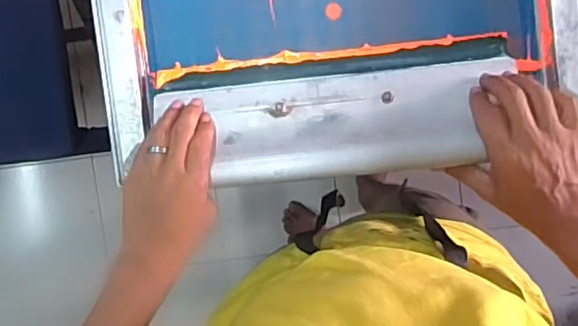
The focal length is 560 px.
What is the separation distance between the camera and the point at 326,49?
0.559 meters

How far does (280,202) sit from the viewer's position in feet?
4.394

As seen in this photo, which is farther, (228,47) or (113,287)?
(228,47)

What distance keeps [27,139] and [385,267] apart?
1.305ft

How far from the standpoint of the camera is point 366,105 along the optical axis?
1.745 ft

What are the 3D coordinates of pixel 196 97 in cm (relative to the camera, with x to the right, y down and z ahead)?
(-9.0, -6.4, 54.5)

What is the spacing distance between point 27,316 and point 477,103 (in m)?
1.557

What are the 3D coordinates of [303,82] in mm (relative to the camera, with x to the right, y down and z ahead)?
(14, -79, 547)

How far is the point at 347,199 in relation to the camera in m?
1.362

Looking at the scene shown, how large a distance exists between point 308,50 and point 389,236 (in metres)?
0.198

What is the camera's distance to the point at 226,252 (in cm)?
134.1

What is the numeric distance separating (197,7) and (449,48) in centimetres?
25.3

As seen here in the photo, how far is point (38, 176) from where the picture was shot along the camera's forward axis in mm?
1616

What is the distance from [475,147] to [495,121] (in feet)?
0.091

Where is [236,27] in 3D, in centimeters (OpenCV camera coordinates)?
(-5.3, -13.6, 56.6)

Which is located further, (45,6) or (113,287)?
(45,6)

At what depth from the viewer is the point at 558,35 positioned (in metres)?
0.532

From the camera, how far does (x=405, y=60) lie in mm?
550

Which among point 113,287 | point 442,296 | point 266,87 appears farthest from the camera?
point 266,87

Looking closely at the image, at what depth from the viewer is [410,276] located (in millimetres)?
422

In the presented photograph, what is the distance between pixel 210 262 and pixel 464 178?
36.08 inches

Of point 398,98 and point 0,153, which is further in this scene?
point 0,153

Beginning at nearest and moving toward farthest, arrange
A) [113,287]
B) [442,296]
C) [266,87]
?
[442,296], [113,287], [266,87]
